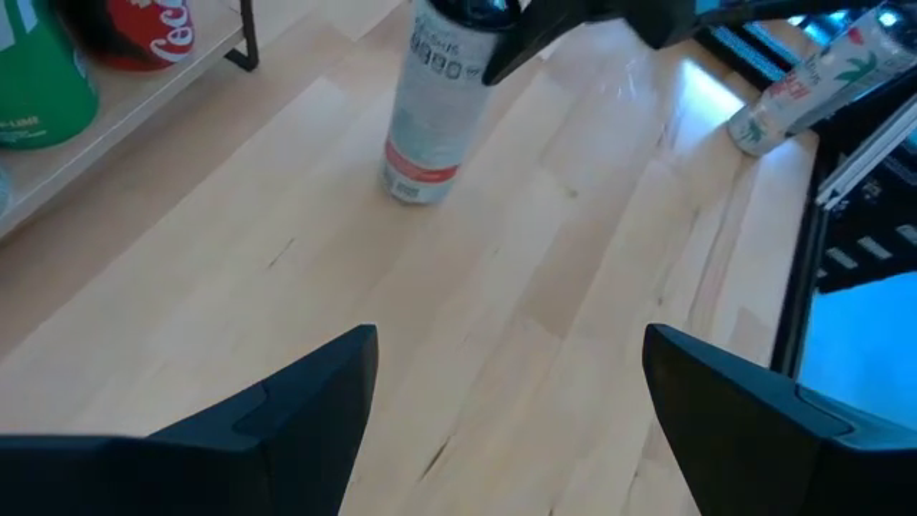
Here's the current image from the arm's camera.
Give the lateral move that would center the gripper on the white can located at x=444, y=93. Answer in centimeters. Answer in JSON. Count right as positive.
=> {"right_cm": -2.1}
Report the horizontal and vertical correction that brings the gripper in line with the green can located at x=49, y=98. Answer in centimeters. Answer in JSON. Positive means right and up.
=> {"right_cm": -21.5, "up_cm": 5.4}
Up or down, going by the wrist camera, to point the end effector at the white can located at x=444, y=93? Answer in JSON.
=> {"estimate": "up"}
